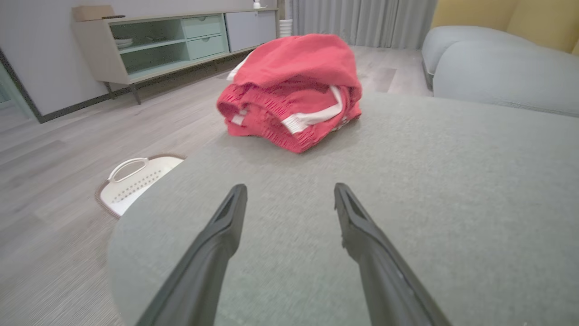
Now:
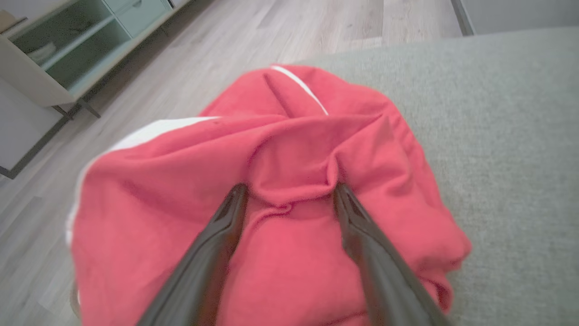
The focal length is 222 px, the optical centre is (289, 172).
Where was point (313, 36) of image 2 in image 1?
hidden
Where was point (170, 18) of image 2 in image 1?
[224, 57]
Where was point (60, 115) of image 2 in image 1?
[107, 91]
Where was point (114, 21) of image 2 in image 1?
[184, 43]
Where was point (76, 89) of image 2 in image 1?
[135, 76]
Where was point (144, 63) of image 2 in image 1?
[191, 80]
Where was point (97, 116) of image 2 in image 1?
[139, 102]
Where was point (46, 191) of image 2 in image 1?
[71, 139]
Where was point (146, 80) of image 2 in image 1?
[189, 92]
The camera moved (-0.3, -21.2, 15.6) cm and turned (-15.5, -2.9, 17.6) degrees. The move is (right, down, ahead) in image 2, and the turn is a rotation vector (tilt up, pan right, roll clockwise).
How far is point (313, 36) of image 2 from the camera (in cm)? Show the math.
Same point in image 1: hidden, so can't triangulate
Depth ≈ 106.5 cm
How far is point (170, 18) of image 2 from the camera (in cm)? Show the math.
Same point in image 1: (224, 57)
Lens distortion: too large to triangulate
Depth ≈ 191.5 cm
